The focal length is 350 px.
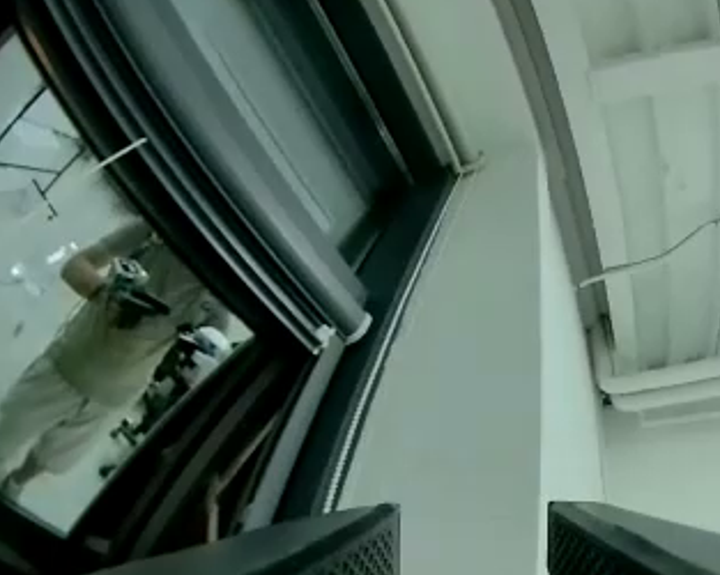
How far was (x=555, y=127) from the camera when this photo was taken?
3.528 ft

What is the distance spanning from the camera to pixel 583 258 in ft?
4.386

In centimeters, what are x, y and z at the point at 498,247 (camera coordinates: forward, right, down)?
(56.3, 22.9, -7.3)

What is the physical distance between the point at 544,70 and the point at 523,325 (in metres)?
1.050

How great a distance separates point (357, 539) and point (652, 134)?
145.6cm

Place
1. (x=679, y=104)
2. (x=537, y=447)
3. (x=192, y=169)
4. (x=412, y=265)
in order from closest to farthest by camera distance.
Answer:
1. (x=537, y=447)
2. (x=192, y=169)
3. (x=412, y=265)
4. (x=679, y=104)

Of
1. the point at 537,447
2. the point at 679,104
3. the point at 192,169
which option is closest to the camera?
the point at 537,447

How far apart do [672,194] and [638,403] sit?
97.6cm

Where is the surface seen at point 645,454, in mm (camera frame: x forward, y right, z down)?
(1238, 1398, 847)

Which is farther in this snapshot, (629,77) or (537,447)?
(629,77)

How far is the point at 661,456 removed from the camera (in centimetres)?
117.6

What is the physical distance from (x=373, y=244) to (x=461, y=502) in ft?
1.951

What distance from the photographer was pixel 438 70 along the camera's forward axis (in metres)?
0.835

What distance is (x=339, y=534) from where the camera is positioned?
76mm

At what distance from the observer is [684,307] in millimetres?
1242

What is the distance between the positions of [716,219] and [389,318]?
1466 millimetres

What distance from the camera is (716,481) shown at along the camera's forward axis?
91.6 centimetres

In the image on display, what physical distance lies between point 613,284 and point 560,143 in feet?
1.958

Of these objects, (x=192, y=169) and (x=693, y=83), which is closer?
(x=192, y=169)

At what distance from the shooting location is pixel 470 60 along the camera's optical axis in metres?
0.815

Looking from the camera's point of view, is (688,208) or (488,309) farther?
(688,208)

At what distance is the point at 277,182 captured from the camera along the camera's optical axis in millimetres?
468

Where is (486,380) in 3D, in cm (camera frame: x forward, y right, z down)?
(36.3, 13.8, 10.4)
